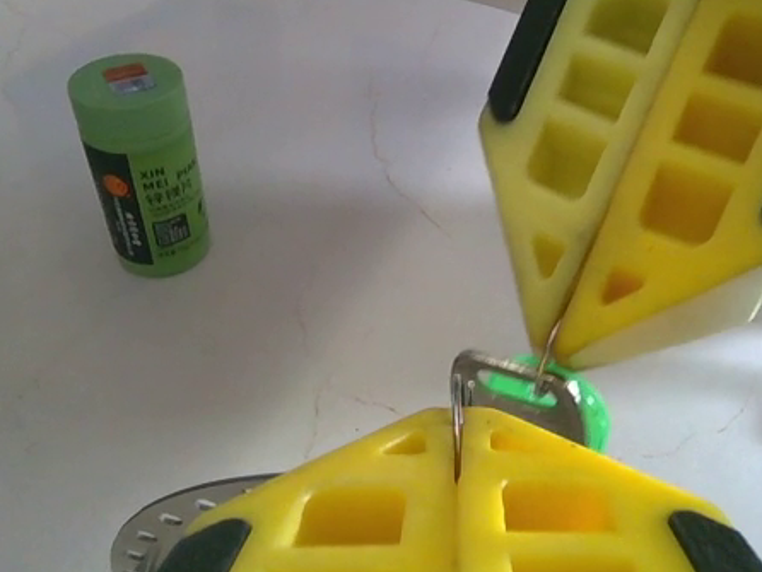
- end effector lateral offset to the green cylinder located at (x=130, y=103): 143 millimetres left
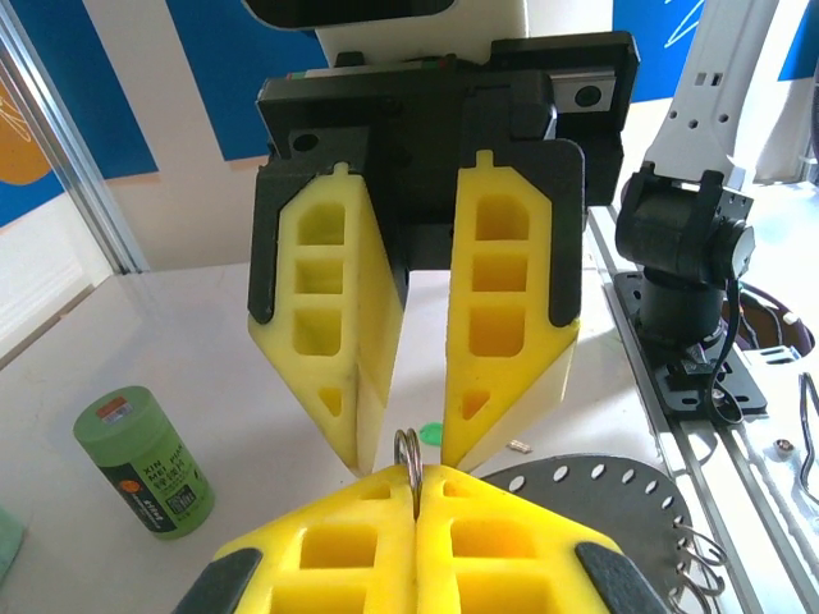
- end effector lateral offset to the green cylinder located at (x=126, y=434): 180 millimetres left
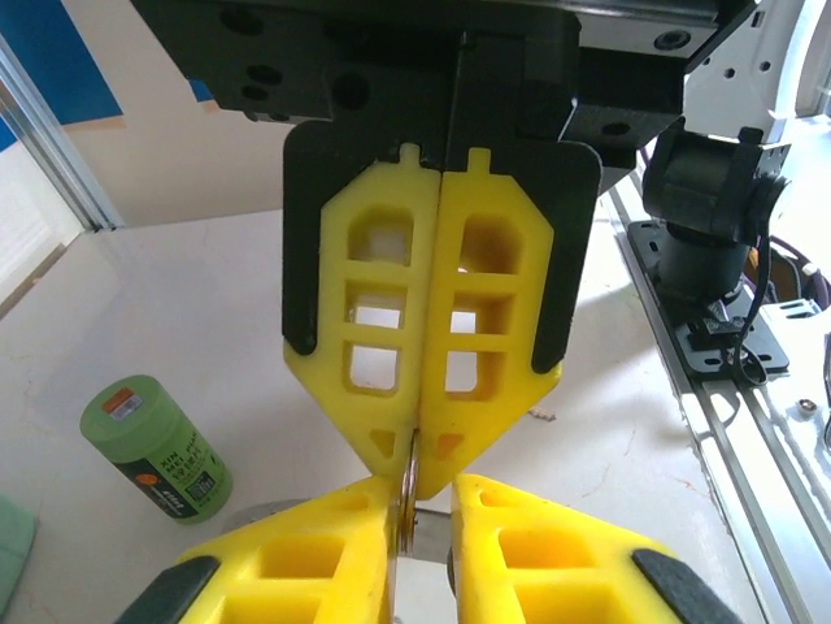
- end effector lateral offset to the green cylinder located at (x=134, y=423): 167 millimetres left
